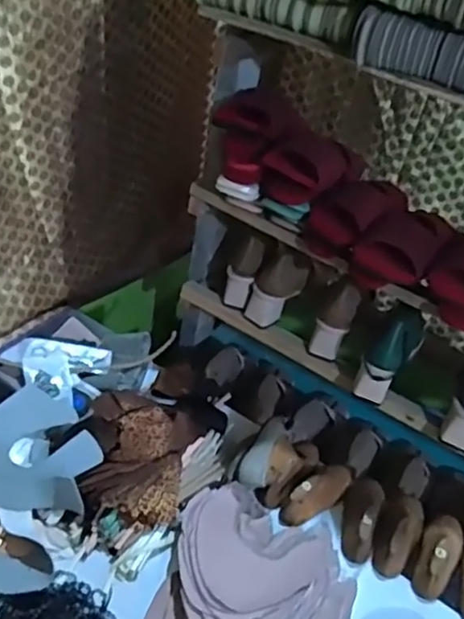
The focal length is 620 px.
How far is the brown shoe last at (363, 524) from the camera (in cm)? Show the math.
Opposite edges: (369, 477), (349, 562)
Actual span ≈ 12.3 cm
Span in the image = √((369 - 349)² + (562 - 477)²) = 87 px
Distance = focal length · actual span / span in the image = 620 · 12.3 / 87 = 87.7 cm
